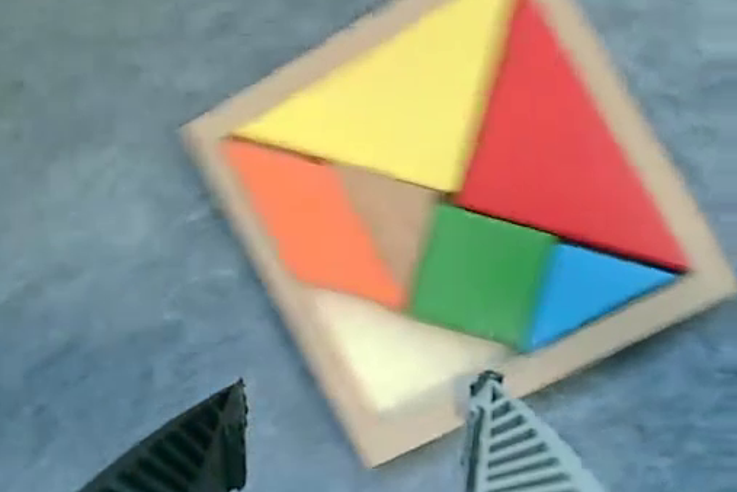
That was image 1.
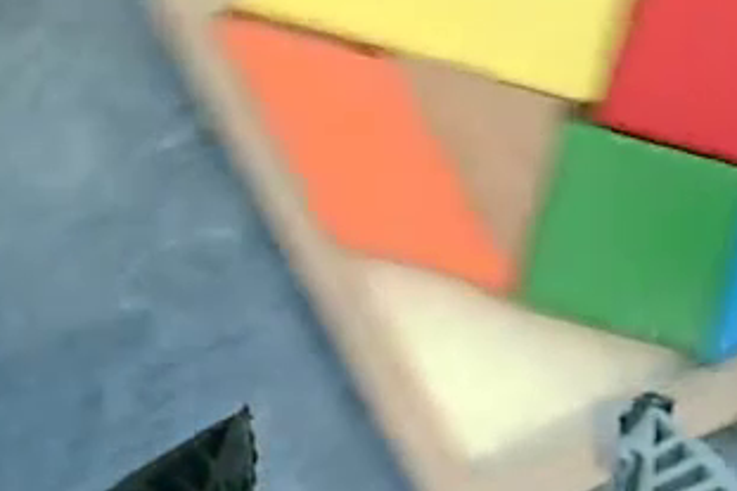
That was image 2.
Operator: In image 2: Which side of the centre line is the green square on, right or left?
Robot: right
